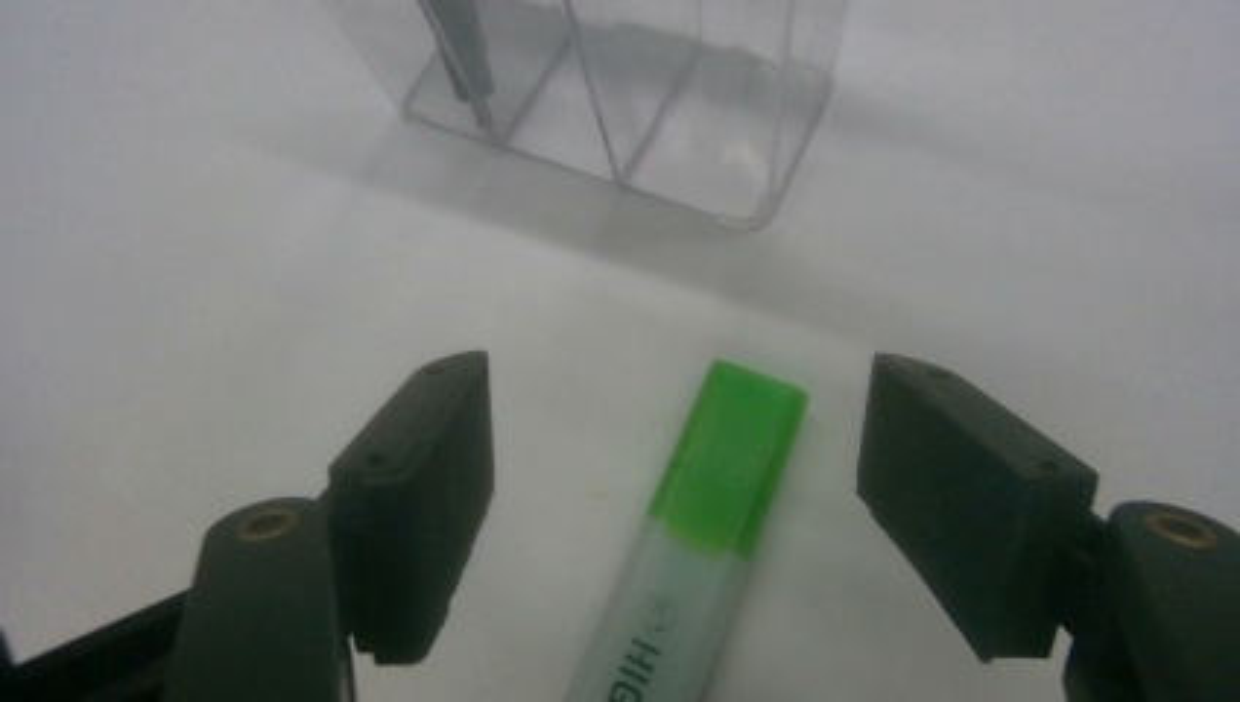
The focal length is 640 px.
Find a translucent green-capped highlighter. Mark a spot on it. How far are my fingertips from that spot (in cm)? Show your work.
Where the fingertips would meet: at (669, 388), depth ≈ 11.2 cm
Translucent green-capped highlighter: at (703, 527), depth ≈ 13.3 cm
Forward = object depth - fingertip depth = 13.3 - 11.2 = 2.1 cm
Right of the fingertips ≈ 0.9 cm
Down from the fingertips ≈ 3.1 cm
Straight-line distance = √(forward² + right² + down²) = √(2.1² + 0.9² + 3.1²) = 3.9 cm
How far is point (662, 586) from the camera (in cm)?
13.1
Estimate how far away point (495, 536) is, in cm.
15.4
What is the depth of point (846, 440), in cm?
14.9
